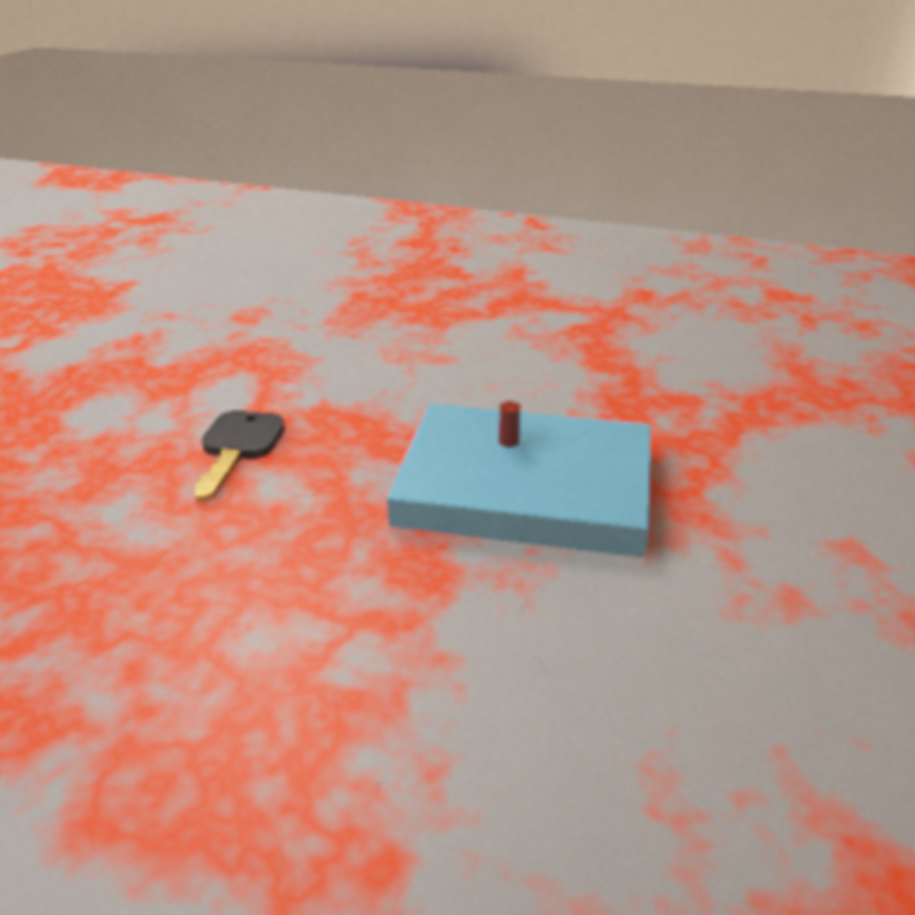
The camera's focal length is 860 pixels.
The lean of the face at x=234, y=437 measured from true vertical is 89 degrees.
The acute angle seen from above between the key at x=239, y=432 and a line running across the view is 81 degrees.
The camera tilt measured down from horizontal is 34 degrees.
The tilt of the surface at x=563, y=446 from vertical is 90 degrees.
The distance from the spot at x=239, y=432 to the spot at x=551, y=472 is 11.2 centimeters.
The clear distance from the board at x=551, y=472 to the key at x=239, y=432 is 5.1 centimeters.
